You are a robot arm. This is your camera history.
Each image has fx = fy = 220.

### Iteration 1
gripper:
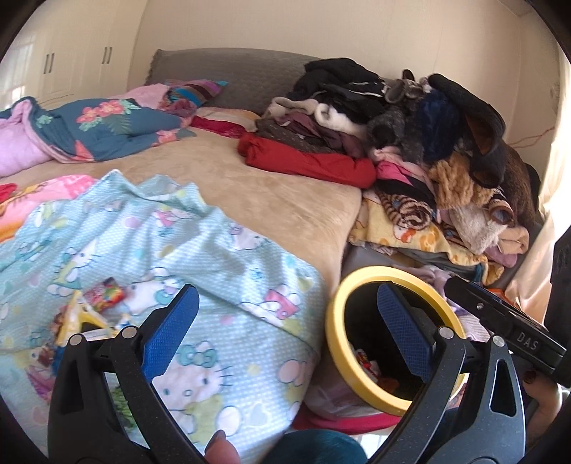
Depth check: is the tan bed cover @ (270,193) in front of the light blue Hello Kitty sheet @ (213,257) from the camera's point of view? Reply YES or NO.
NO

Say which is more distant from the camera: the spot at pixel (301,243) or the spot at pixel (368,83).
the spot at pixel (368,83)

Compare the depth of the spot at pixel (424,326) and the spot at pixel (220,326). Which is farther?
the spot at pixel (220,326)


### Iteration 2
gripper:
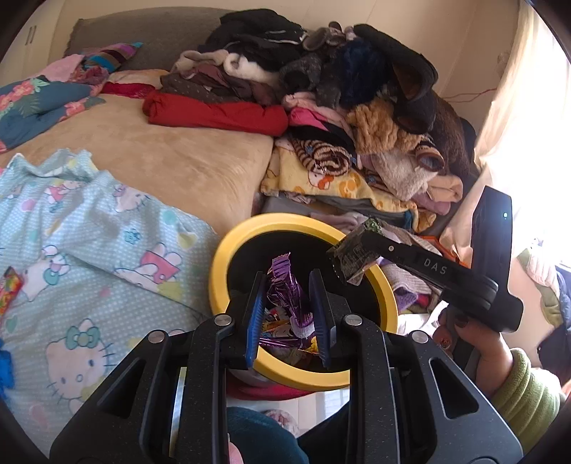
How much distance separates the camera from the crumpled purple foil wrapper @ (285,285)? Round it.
5 inches

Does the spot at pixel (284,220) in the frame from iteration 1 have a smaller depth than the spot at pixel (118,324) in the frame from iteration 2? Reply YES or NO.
NO

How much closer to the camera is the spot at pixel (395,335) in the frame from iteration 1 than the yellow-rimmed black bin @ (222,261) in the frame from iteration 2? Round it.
6 inches

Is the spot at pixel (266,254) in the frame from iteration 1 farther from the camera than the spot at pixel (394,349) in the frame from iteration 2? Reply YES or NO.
YES

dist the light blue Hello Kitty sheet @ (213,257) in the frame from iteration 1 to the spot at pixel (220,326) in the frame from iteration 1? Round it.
5 inches

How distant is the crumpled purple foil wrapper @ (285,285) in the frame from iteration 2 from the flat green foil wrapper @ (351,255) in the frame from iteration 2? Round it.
5 inches

